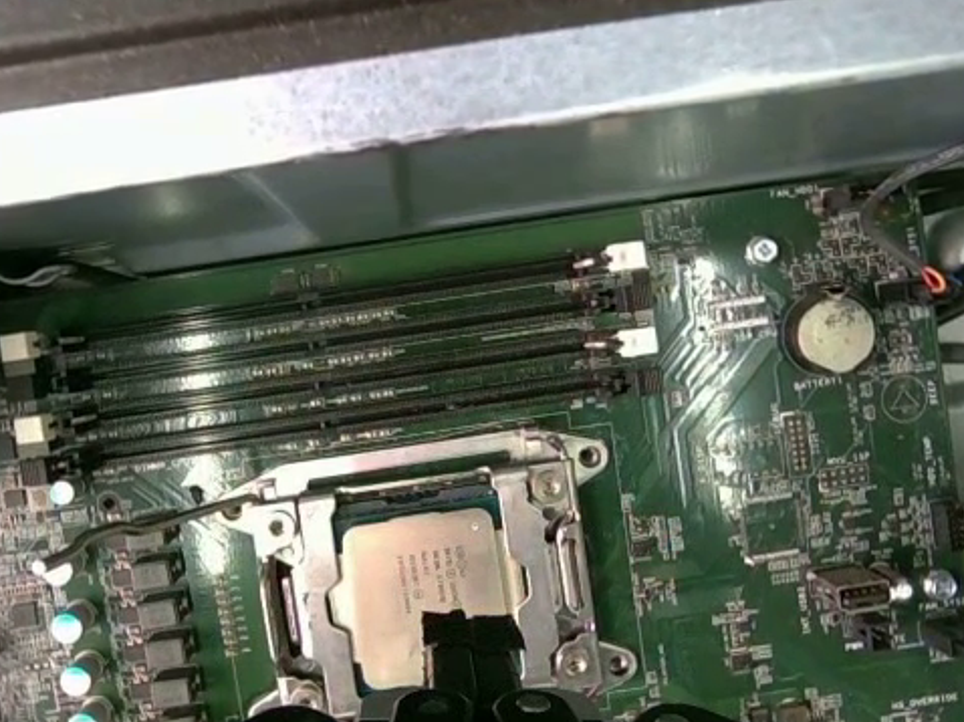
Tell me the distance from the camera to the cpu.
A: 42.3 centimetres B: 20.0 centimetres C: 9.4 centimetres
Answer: B
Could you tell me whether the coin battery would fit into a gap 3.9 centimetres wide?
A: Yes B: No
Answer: A
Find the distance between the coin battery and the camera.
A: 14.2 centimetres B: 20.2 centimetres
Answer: B
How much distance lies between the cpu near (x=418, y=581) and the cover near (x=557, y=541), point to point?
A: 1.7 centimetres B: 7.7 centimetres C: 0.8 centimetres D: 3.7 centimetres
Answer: D
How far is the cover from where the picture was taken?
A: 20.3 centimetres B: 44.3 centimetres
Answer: A
